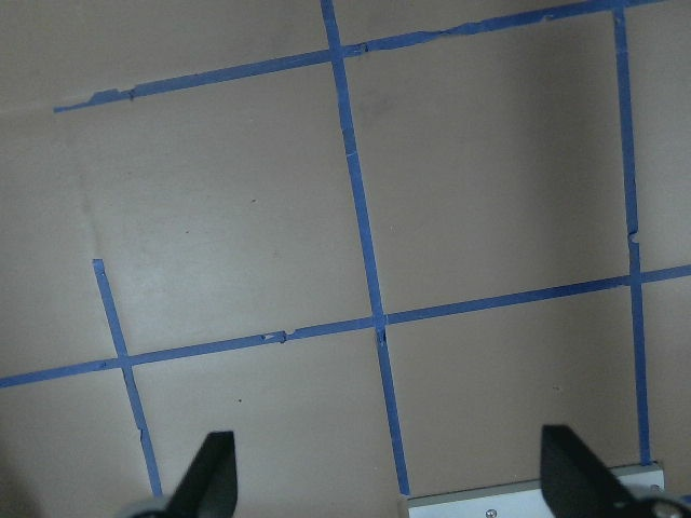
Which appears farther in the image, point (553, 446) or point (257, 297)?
point (257, 297)

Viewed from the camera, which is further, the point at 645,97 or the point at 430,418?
the point at 430,418

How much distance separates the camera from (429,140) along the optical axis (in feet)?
1.43

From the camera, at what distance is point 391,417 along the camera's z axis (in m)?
0.49

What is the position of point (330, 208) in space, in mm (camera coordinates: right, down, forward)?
(-15, -45, 449)

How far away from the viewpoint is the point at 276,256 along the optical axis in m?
0.46

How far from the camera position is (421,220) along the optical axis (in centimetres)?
45.1

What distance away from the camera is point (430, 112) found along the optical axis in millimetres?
432

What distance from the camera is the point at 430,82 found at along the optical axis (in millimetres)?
427

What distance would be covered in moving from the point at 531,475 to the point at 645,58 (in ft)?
1.31

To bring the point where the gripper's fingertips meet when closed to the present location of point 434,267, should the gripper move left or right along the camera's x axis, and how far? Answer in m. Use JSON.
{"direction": "right", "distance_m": 0.068}

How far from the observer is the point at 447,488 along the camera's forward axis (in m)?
0.50

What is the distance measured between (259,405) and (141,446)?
5.00 inches

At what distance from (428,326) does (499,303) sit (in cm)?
6.9

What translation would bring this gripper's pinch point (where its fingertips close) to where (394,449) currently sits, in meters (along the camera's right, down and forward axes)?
(0.034, 0.130, 0.336)

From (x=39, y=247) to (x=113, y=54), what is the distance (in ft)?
0.61

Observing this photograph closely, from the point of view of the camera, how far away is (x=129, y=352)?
1.569 ft

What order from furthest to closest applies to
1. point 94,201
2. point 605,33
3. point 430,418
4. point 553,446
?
1. point 430,418
2. point 94,201
3. point 605,33
4. point 553,446

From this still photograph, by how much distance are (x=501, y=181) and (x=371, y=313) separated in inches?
6.53

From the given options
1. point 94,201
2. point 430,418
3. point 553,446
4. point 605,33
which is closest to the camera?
point 553,446

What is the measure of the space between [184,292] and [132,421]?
0.14 metres

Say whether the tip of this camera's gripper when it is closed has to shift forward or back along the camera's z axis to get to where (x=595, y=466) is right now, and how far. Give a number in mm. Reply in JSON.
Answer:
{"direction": "back", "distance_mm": 42}

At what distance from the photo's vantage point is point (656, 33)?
417mm

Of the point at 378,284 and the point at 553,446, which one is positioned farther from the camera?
the point at 378,284

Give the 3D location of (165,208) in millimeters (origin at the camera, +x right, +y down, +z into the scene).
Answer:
(-163, -45, 451)

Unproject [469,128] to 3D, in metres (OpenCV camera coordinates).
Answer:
(0.105, -0.113, 0.435)

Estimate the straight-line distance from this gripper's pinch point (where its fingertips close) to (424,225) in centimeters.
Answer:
31.0
